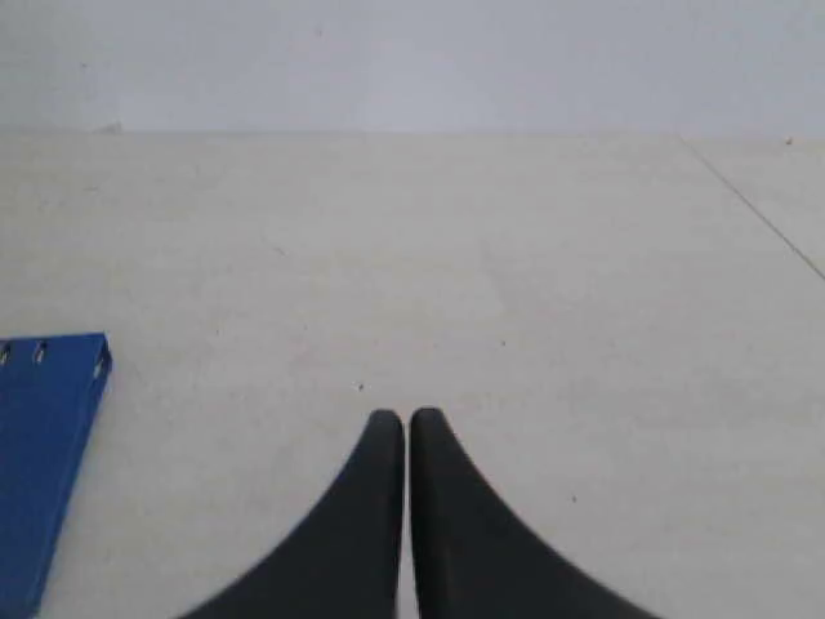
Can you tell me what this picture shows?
A mostly empty pale surface with a flat blue object partly in view at the left edge and two dark gripper fingers at the bottom.
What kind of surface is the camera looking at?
A pale, flat surface with small specks
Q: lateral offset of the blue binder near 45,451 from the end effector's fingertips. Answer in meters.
left 0.178 meters
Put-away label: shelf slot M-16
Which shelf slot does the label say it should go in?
It should go in shelf slot M-16.
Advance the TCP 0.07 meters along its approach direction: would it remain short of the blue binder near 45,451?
yep
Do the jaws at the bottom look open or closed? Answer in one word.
Closed
